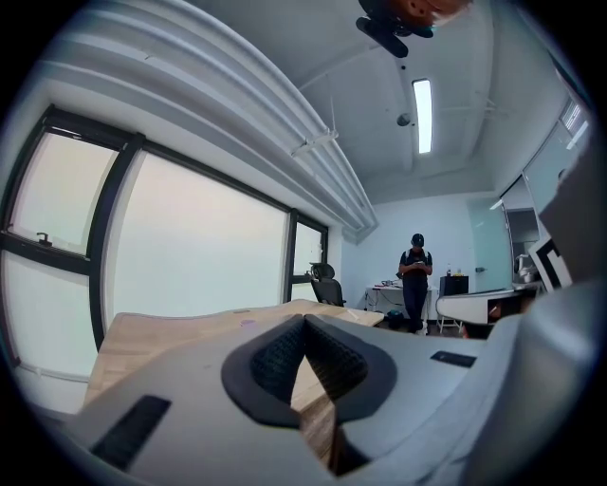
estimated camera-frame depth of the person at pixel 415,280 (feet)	6
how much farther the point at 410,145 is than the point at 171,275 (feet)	4
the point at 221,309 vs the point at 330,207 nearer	point at 221,309
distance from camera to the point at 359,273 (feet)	10
